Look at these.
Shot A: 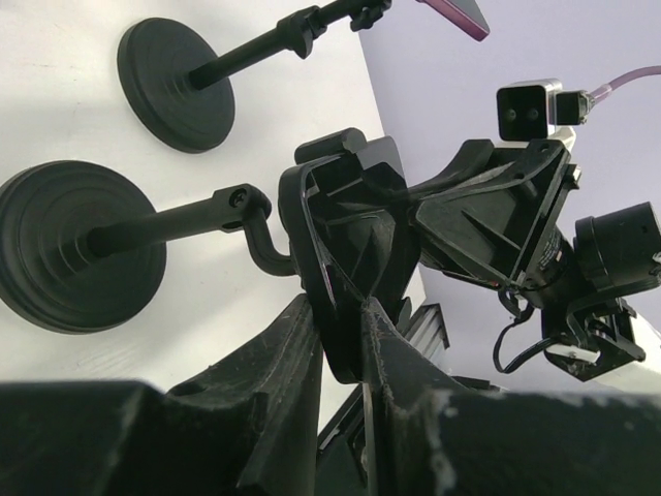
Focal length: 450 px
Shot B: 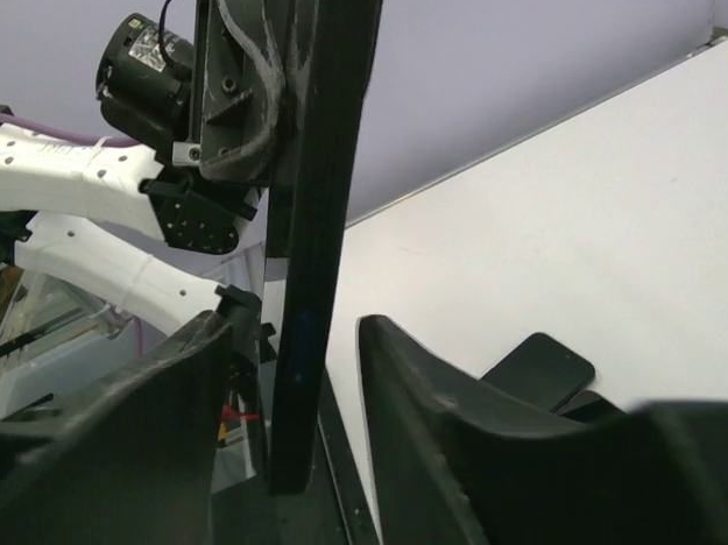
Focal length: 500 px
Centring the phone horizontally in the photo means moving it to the left.
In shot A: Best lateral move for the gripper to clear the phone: left.
